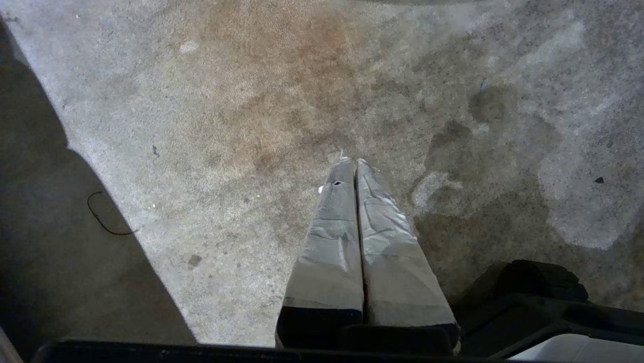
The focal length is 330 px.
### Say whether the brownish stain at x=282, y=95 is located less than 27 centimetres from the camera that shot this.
no

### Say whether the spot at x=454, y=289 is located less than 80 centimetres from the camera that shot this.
yes

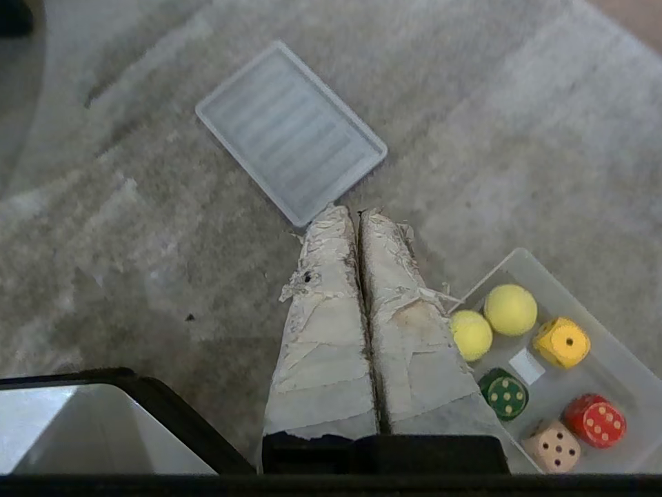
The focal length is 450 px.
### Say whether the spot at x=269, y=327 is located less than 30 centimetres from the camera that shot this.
no

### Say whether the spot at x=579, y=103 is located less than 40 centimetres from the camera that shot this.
no

